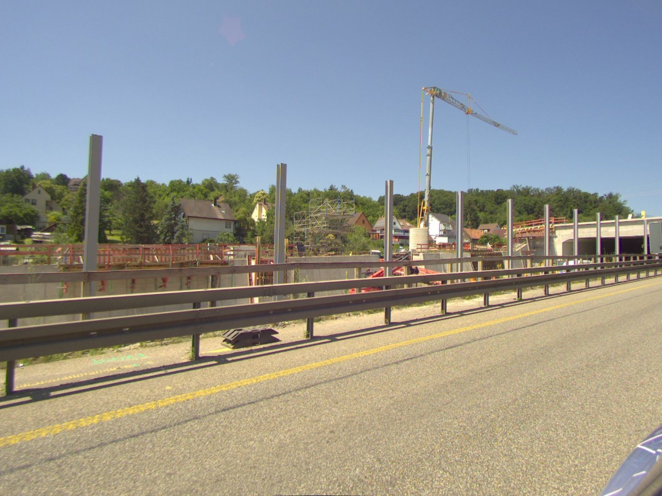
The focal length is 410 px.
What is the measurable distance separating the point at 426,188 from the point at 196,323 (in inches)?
2003

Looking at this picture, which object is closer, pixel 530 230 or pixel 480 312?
pixel 480 312

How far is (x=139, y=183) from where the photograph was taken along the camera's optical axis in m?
54.5

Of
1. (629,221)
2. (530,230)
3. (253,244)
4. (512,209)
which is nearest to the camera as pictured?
(512,209)

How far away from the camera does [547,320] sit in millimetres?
8470

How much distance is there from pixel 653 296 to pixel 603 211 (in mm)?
22971

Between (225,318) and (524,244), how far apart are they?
57.8 m

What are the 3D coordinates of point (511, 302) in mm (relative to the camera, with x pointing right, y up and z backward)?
(4863, -1418, -11241)

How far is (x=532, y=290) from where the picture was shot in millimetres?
14430

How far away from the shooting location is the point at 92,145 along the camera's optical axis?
882cm

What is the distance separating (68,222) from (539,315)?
293 ft

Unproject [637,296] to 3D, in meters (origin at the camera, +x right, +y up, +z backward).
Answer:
(9.38, -1.41, -12.84)

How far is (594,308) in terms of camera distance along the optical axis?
10.5m

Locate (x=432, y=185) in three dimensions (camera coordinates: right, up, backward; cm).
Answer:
(1744, 1040, -7140)

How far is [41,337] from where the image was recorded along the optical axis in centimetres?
2461

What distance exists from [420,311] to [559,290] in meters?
7.83

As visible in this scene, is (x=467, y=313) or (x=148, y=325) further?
(x=148, y=325)

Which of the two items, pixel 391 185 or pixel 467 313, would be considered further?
pixel 391 185

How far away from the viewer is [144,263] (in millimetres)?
27152

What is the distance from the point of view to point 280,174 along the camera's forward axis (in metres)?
12.3

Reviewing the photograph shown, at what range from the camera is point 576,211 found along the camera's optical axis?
2887 cm

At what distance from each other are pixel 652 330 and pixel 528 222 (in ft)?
248

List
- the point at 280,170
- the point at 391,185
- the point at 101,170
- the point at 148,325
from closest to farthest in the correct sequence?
the point at 101,170 < the point at 280,170 < the point at 391,185 < the point at 148,325
